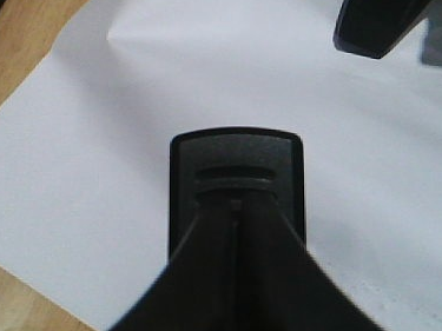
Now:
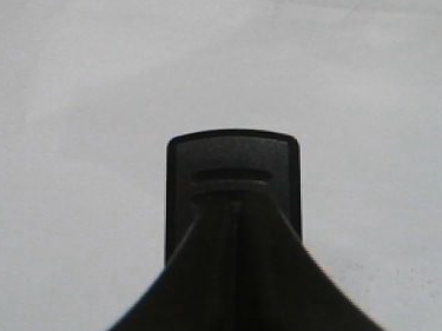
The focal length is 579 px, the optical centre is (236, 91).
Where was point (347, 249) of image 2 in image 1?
[349, 248]
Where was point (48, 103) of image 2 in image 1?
[50, 102]
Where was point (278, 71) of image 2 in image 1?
[280, 70]
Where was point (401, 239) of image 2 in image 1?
[403, 239]
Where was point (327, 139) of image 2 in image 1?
[329, 139]
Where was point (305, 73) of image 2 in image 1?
[308, 73]
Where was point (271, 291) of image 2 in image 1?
on the gripper
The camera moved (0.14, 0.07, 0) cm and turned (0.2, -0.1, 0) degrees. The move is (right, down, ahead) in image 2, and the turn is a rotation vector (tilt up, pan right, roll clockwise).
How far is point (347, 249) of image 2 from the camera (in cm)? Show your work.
Same point in image 1: (349, 248)
Lens distortion: small
Without the rotation = (349, 248) rotated by (-0.2, 0.1, 0) degrees = (350, 250)
Disparity in x = 350 − 347 = 3 px, too small to triangulate
Depth ≈ 22.1 cm
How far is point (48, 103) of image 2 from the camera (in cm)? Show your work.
Same point in image 1: (50, 102)
Lens distortion: small
Without the rotation = (50, 102) rotated by (-0.2, 0.1, 0) degrees = (51, 104)
Disparity in x = 51 − 48 = 3 px, too small to triangulate
Depth ≈ 27.7 cm
